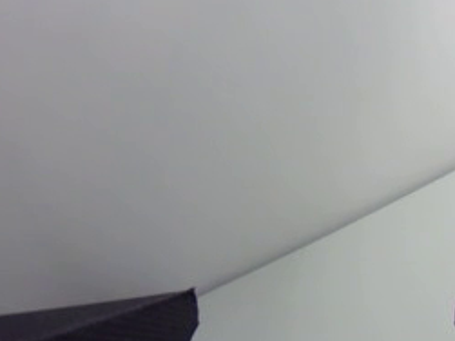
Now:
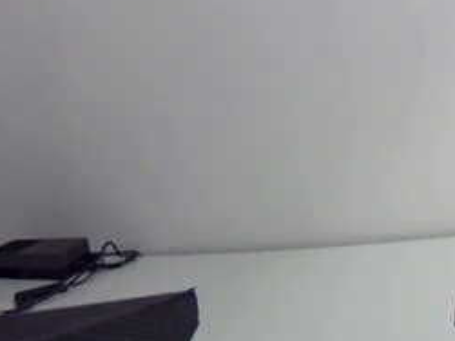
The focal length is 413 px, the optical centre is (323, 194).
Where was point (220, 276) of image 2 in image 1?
[248, 295]
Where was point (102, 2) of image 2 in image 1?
[39, 94]
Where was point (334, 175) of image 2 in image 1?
[312, 163]
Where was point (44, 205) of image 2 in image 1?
[66, 296]
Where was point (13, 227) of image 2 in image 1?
hidden
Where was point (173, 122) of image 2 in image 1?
[149, 175]
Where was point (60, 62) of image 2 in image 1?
[25, 164]
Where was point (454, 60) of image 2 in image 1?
[380, 17]
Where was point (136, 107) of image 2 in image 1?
[111, 176]
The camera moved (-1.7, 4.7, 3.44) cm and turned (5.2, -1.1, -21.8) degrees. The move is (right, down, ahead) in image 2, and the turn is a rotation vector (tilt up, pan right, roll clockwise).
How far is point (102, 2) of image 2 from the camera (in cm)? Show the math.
In image 1: (39, 94)
Lens distortion: too large to triangulate
Depth by eye ~ 69.8 cm
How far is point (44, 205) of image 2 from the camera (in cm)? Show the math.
In image 1: (66, 296)
Lens distortion: too large to triangulate
Depth by eye ~ 78.9 cm
